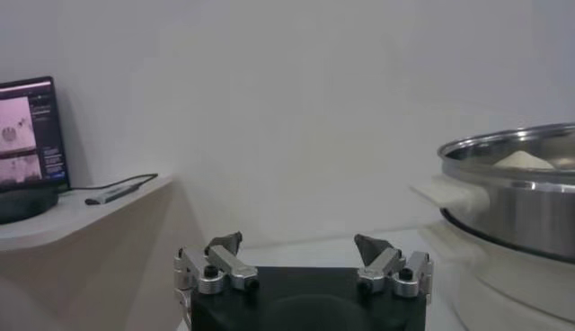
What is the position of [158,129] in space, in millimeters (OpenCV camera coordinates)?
(-300, -85, 678)

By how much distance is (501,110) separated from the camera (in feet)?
2.01

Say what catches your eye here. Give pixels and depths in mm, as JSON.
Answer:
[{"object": "steamer", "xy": [526, 192], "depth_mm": 251}]

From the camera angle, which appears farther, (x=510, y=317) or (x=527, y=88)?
(x=527, y=88)

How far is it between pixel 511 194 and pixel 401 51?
0.44m

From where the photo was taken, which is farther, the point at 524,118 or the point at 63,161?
the point at 63,161

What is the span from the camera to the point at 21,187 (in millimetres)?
669

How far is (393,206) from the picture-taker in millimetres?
661

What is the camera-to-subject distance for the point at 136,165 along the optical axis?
0.69 metres

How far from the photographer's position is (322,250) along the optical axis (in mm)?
626

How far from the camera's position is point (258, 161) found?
0.67m

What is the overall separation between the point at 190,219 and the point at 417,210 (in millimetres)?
523

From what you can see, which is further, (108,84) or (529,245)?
(108,84)

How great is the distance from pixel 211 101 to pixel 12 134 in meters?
0.47

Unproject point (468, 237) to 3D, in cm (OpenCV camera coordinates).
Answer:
(19.1, 7.4, 31.1)

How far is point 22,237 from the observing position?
36.6cm

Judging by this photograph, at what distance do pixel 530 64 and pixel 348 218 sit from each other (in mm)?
489

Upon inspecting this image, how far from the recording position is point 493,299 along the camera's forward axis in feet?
1.00
